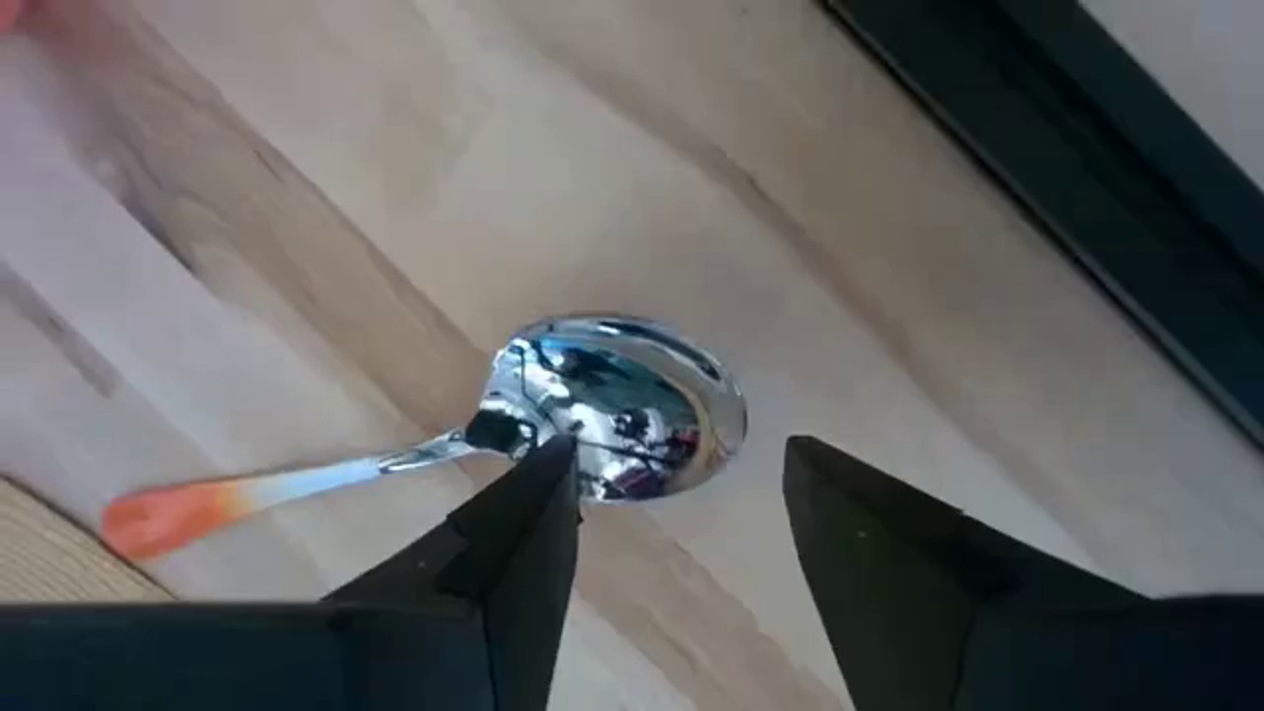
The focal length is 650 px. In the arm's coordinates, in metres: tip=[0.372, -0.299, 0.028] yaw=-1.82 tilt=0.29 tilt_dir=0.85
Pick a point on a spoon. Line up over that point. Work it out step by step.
Spoon: pixel (615, 419)
Going straight down, the gripper lands at: (707, 432)
Error right in the image ≈ -0.017 m
Error up in the image ≈ 0.003 m
Image right, in the arm's axes = (cos(yaw), sin(yaw)) = (cos(-1.82), sin(-1.82)) = (-0.247, -0.969)
Image up, in the arm's axes = (-sin(yaw), cos(yaw)) = (0.969, -0.247)
Move = error right × image right + error up × image up = -0.017 × (-0.247, -0.969) + 0.003 × (0.969, -0.247) = (0.007, 0.016) m
Goal = tip + move = (0.372, -0.299) + (0.007, 0.016) = (0.379, -0.283) m
Length of the move = √(0.007² + 0.016²) = 0.017 m
Lined up to begin with (within 0.02 m)? 0.017 < 0.02, so yes
